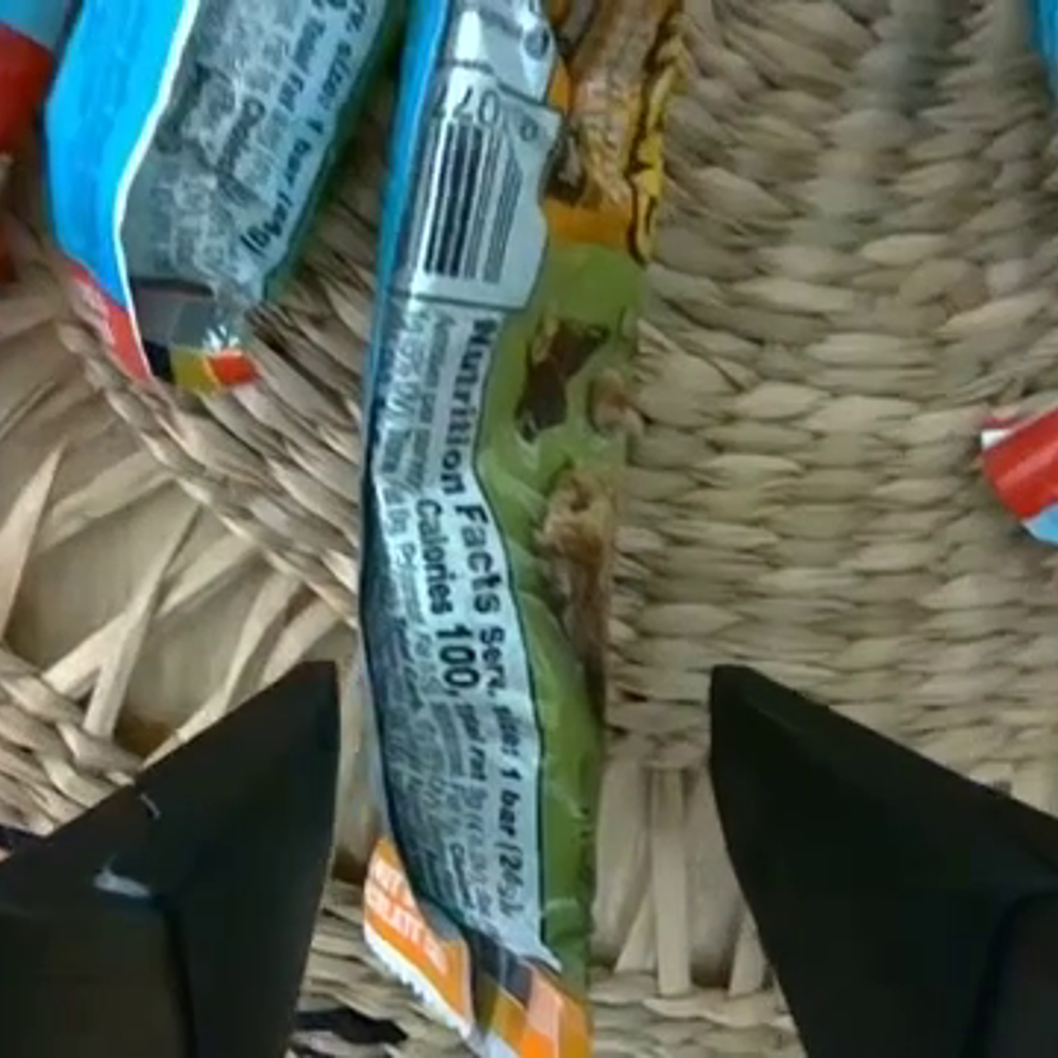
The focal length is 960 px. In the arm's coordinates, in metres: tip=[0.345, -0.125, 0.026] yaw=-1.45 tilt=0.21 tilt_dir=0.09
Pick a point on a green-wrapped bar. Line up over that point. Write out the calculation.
Green-wrapped bar: at (483, 504)
Where the gripper would land: (525, 704)
Offset right in the image ≈ -0.005 m
Offset up in the image ≈ 0.025 m
Image right, in the arm's axes = (cos(yaw), sin(yaw)) = (cos(-1.45), sin(-1.45)) = (0.121, -0.993)
Image up, in the arm's axes = (-sin(yaw), cos(yaw)) = (0.993, 0.121)
Move = offset right · image right + offset up · image up = -0.005 · (0.121, -0.993) + 0.025 · (0.993, 0.121) = (0.024, 0.008) m
Goal = tip + move = (0.345, -0.125) + (0.024, 0.008) = (0.369, -0.117) m
Distance to move = √(0.024² + 0.008²) = 0.025 m
Already lined up (within 0.02 m)? 0.025 ≥ 0.02, so no
